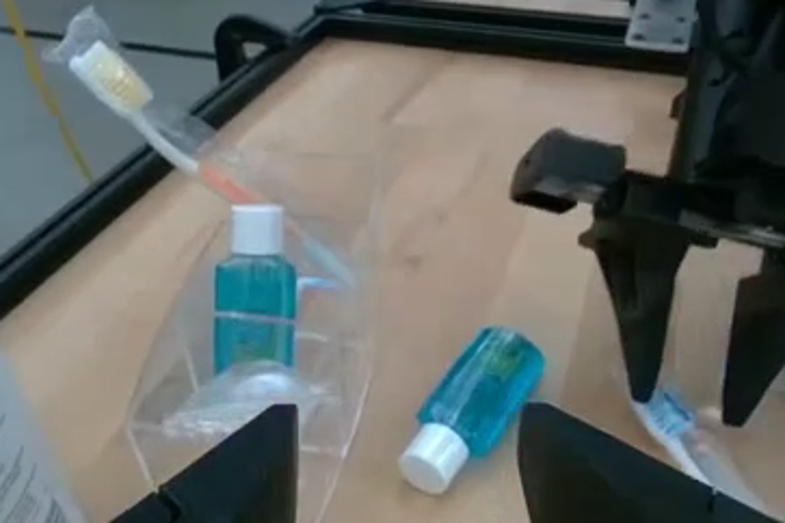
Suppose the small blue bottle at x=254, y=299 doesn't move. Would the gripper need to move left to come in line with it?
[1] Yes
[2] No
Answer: [1]
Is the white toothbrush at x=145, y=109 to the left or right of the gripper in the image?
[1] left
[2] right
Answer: [1]
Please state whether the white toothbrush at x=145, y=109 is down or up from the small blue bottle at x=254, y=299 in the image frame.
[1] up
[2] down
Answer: [1]
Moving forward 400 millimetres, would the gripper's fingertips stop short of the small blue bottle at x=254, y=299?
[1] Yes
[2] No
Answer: [2]
